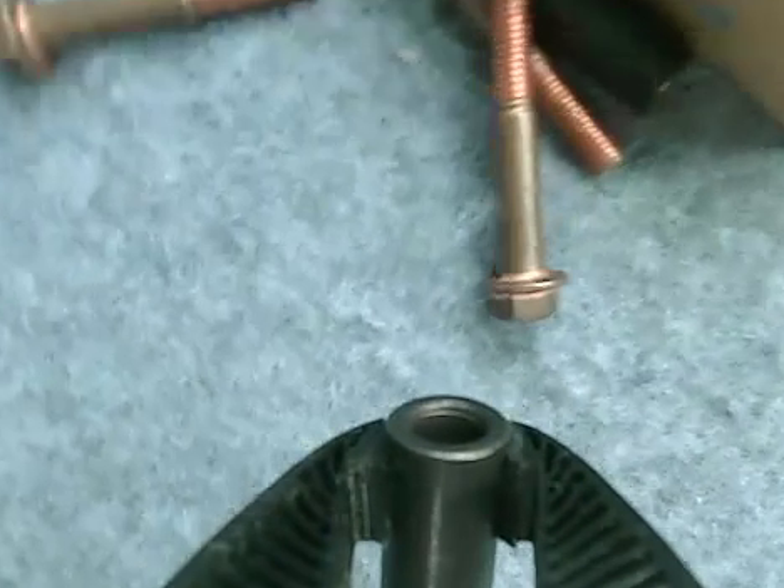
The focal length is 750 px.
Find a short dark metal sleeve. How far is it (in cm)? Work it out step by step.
Location: (433, 426)
Edge pixels: (389, 520), (495, 523)
Size in the image = sqrt((495 - 389)^2 + (523 - 520)^2) = 106 px
Real size: about 1.6 cm
Depth = focal length * real size / size in the image = 750 * 1.6 / 106 = 11.3 cm
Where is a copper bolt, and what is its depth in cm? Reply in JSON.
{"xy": [24, 32], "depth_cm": 16.6}
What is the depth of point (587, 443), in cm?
18.5
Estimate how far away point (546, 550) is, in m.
0.095
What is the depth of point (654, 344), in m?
0.183
